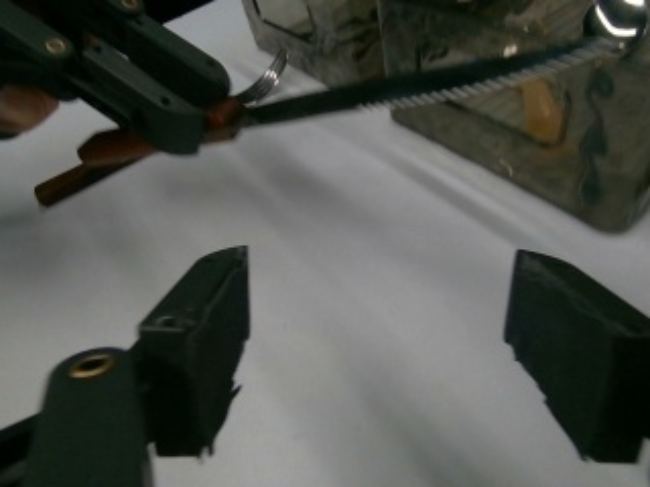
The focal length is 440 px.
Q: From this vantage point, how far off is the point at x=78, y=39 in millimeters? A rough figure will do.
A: 170 millimeters
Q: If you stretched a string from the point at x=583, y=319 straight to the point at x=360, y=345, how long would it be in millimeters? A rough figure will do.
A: 118 millimeters
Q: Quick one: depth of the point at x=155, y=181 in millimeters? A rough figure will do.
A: 291 millimeters
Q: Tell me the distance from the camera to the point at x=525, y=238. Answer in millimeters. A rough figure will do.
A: 196 millimeters
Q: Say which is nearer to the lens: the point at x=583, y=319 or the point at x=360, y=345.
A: the point at x=583, y=319
